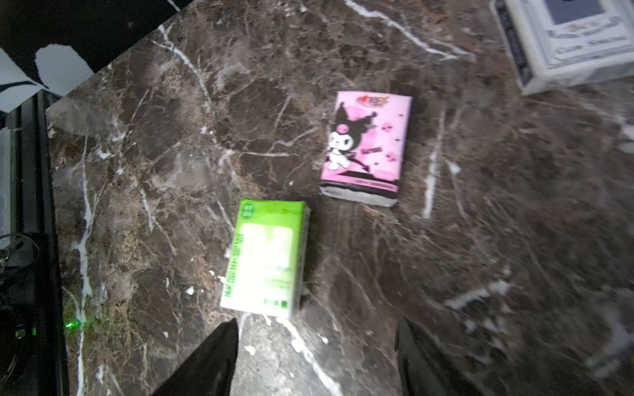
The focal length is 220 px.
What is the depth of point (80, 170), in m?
0.257
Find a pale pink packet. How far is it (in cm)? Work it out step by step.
Position in the image: (368, 128)
Edges: (328, 141), (403, 152)
Apparent size = √((403 - 328)² + (152 - 141)²) = 76 px
Actual size ≈ 5.1 cm
Distance from the camera = focal length × actual size / apparent size = 220 × 5.1 / 76 = 14.8 cm
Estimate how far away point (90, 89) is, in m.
0.292
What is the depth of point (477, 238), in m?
0.149
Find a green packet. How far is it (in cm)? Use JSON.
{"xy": [265, 268], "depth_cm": 14.7}
